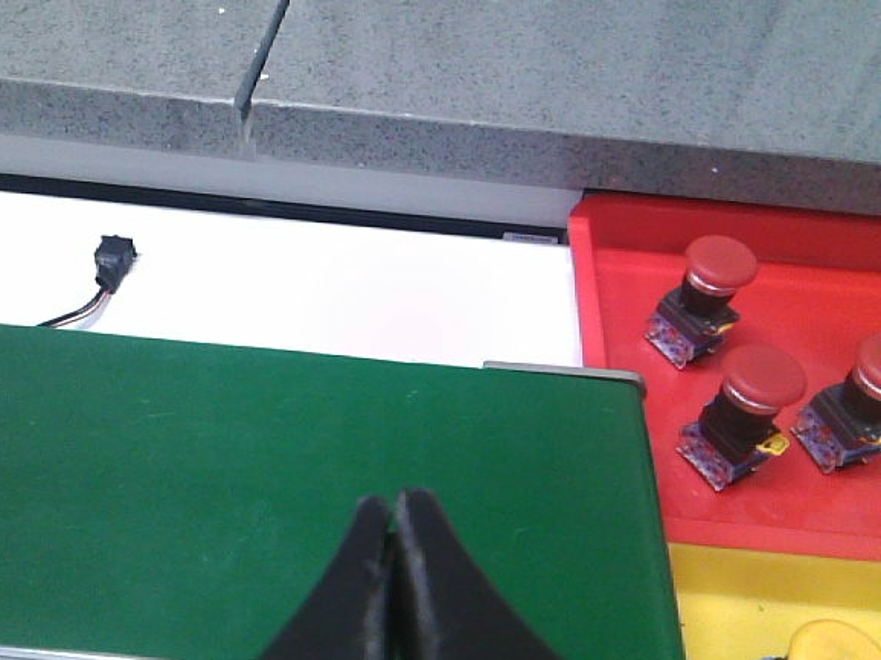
**Question:** Is the target, the yellow plastic tray @ <729, 610>, left or right of where the fingers are?
**Answer:** right

**Question:** Is the target, the red plastic tray @ <624, 259>, left or right of where the fingers are?
**Answer:** right

**Question:** Is the target, the green conveyor belt @ <211, 456>, left or right of where the fingers are?
**Answer:** left

**Question:** How far away along the pointing direction is the yellow plastic tray @ <729, 610> from the gripper fingertips, in cm? Digits only.
**Answer:** 19.7

**Question:** Forward distance along the approach axis, fingertips to the green conveyor belt @ <211, 456>, in cm? Digits only.
**Answer:** 18.8

